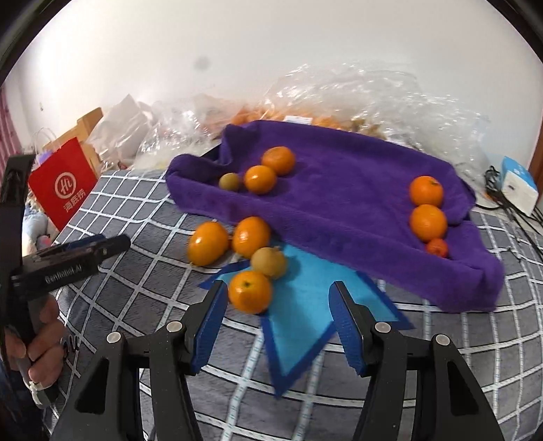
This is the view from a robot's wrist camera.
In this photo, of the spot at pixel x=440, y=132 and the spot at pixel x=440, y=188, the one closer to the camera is the spot at pixel x=440, y=188.
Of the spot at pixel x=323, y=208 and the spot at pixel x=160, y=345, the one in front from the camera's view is the spot at pixel x=160, y=345.
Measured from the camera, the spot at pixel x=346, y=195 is twenty-three centimetres away.
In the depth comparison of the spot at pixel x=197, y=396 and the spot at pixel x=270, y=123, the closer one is the spot at pixel x=197, y=396.
